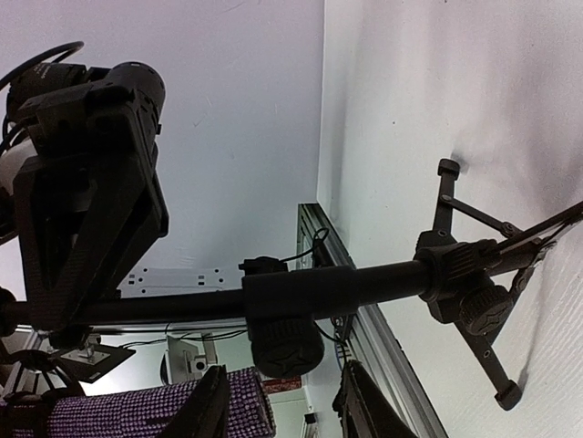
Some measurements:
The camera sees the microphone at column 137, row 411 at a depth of 11.2 cm.
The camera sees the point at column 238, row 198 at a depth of 62.3 cm.
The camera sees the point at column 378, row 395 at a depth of 7.1 cm.
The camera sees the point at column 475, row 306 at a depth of 10.0 cm.
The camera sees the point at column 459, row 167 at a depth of 20.3 cm.
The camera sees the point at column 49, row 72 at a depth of 16.3 cm.
